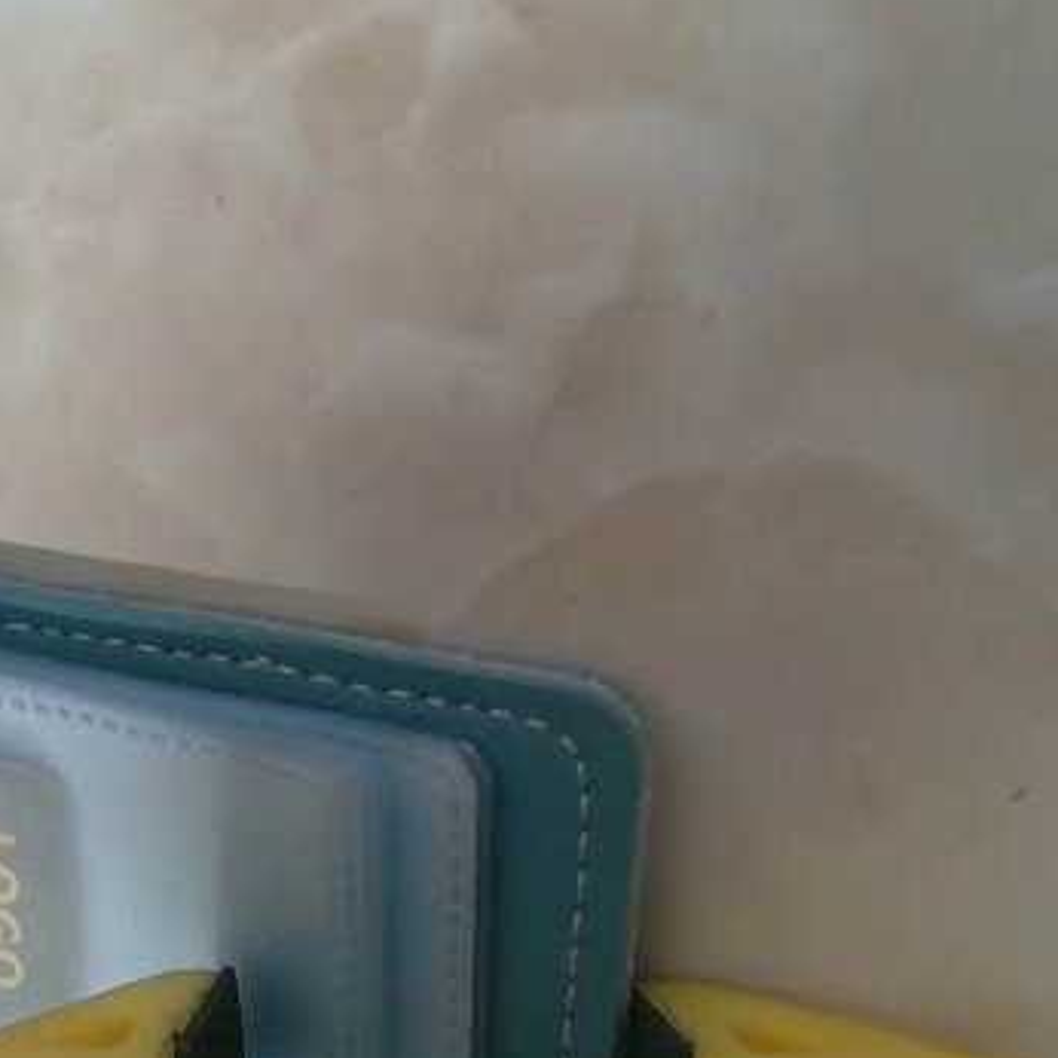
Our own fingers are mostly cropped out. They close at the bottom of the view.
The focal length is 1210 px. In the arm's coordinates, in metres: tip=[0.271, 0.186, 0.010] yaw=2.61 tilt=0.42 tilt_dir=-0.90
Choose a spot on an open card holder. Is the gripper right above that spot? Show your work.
Open card holder: pixel (542, 747)
Where the gripper would land: (439, 1030)
Offset right in the picture ≈ 0.007 m
Offset up in the picture ≈ 0.025 m
Picture right, in the arm's axes = (cos(yaw), sin(yaw)) = (cos(2.61), sin(2.61)) = (-0.862, 0.507)
Picture up, in the arm's axes = (-sin(yaw), cos(yaw)) = (-0.507, -0.862)
Move = offset right · picture right + offset up · picture up = 0.007 · (-0.862, 0.507) + 0.025 · (-0.507, -0.862) = (-0.019, -0.018) m
Goal = tip + move = (0.271, 0.186) + (-0.019, -0.018) = (0.252, 0.168) m
Distance to move = √((-0.019)² + (-0.018)²) = 0.026 m
Lined up (within 0.02 m)? 0.026 ≥ 0.02, so no
